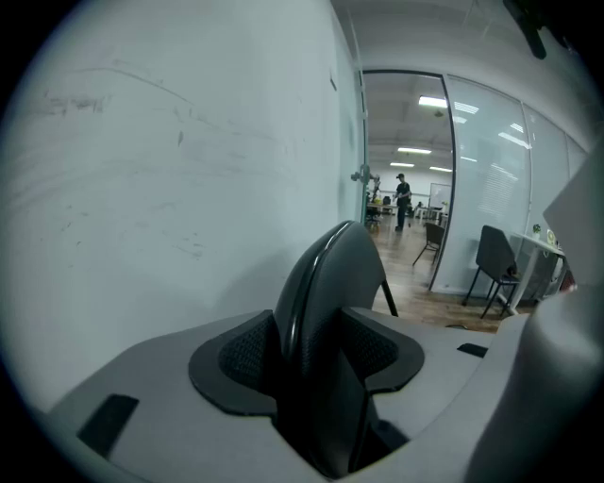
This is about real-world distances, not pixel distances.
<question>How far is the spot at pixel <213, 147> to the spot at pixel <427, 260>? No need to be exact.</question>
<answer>111 inches</answer>
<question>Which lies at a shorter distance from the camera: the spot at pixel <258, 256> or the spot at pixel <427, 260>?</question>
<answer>the spot at pixel <258, 256></answer>
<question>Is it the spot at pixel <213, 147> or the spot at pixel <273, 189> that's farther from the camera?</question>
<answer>the spot at pixel <273, 189></answer>
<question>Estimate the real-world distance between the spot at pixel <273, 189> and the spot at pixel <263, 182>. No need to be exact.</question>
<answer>1 inch</answer>
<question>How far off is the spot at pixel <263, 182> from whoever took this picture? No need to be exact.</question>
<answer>8 inches</answer>
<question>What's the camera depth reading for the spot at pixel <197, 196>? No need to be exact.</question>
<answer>5 inches</answer>
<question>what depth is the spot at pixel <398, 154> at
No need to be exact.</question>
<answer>169 inches</answer>
